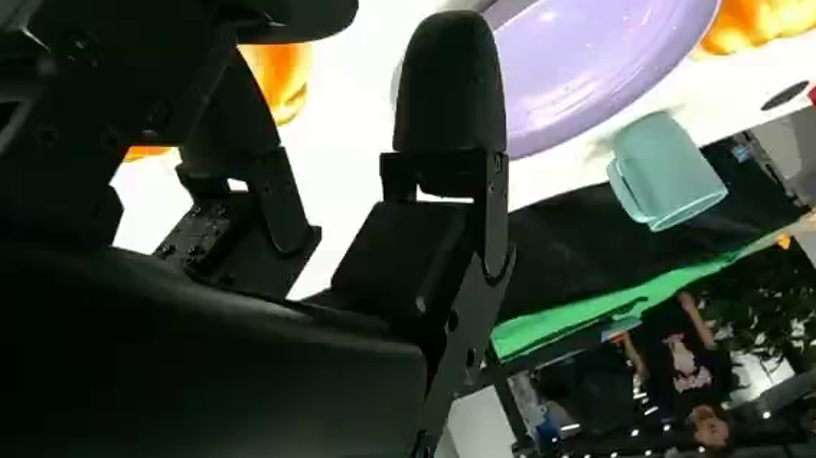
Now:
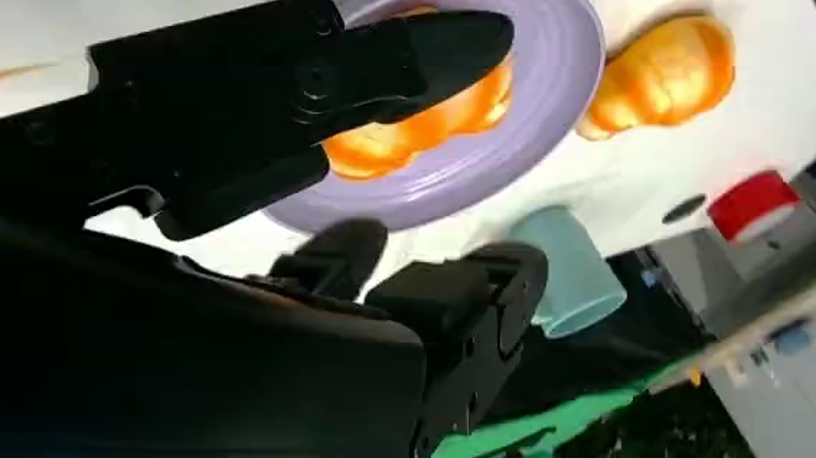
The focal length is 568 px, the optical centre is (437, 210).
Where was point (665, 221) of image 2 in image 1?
[764, 108]
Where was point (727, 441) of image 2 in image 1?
[814, 298]
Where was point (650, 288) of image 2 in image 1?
[742, 163]
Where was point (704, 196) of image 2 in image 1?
[806, 82]
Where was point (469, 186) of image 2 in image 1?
[586, 113]
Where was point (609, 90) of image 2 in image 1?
[722, 22]
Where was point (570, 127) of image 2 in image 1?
[683, 56]
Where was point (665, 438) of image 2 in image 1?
[750, 297]
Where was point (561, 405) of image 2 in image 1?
[654, 278]
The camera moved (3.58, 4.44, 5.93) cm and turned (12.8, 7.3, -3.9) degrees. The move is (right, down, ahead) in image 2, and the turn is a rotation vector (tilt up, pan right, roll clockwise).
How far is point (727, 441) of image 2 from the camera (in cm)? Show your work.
Match in image 1: (814, 298)
Lens distortion: small
Without the rotation = (814, 298) rotated by (-12.8, -7.3, 3.9) degrees = (726, 447)
Disparity in y = 447 − 441 = 6 px, too small to triangulate
Estimated depth ≈ 346.0 cm
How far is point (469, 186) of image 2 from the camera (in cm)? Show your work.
Match in image 1: (586, 113)
Lens distortion: small
Without the rotation = (586, 113) rotated by (-12.8, -7.3, 3.9) degrees = (511, 249)
Disparity in y = 249 − 186 = 63 px
Pixels from centre = 249 − 210 = 39 px
Depth = (focal length × move down − pixels from centre × move ahead) / disparity = (568 × 4.44 − 39 × 5.93) / 63 = (2521.92 − 231.27) / 63 = 2290.65 / 63 = 36.4 cm
